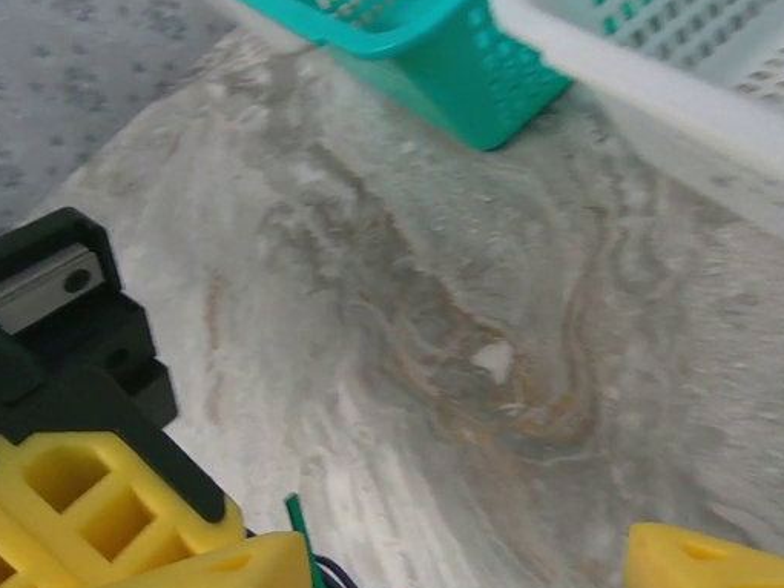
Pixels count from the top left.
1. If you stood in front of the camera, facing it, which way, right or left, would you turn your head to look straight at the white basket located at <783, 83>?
left
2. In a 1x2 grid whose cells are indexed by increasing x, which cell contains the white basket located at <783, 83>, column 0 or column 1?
column 1
